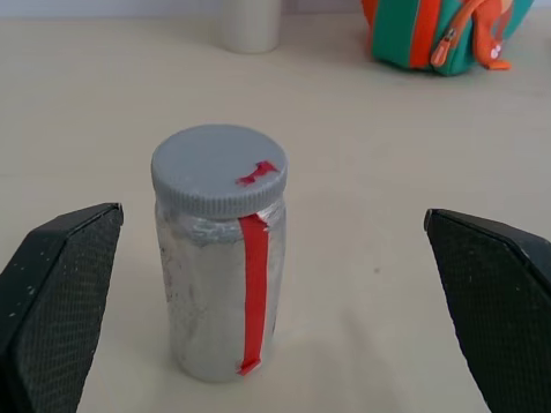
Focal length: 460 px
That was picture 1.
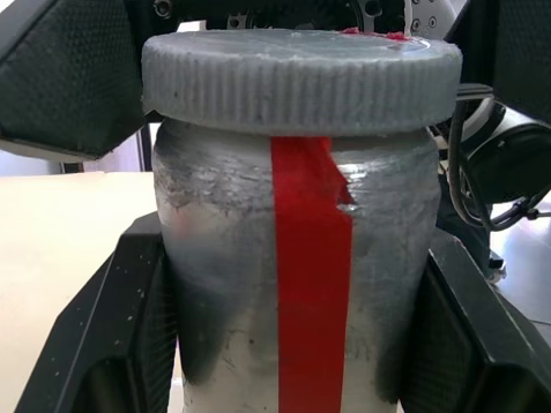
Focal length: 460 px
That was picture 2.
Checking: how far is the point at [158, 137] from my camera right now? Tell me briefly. 0.069 meters.
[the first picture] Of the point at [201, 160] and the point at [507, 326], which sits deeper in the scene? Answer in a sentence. I think the point at [201, 160].
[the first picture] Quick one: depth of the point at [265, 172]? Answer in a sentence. I'd estimate 0.146 meters.
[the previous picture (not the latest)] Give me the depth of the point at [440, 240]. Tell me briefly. 0.099 meters.
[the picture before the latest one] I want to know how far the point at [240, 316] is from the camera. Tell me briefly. Looks like 0.169 meters.
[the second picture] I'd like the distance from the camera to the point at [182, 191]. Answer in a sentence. It's 0.064 meters away.
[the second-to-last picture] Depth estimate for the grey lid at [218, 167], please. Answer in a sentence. It's about 0.146 meters away.
